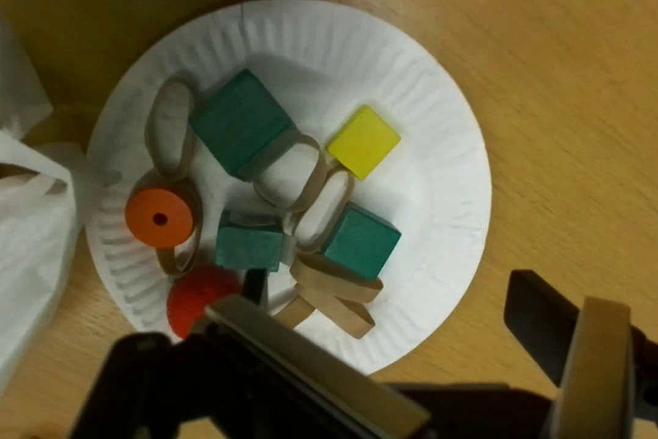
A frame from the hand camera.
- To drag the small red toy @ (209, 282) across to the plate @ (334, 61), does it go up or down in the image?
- Up
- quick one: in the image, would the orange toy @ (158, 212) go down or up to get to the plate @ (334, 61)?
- Up
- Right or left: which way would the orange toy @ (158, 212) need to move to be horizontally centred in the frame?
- Right
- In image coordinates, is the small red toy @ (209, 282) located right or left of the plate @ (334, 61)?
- Left
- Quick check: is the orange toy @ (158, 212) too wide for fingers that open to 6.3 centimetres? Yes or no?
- No
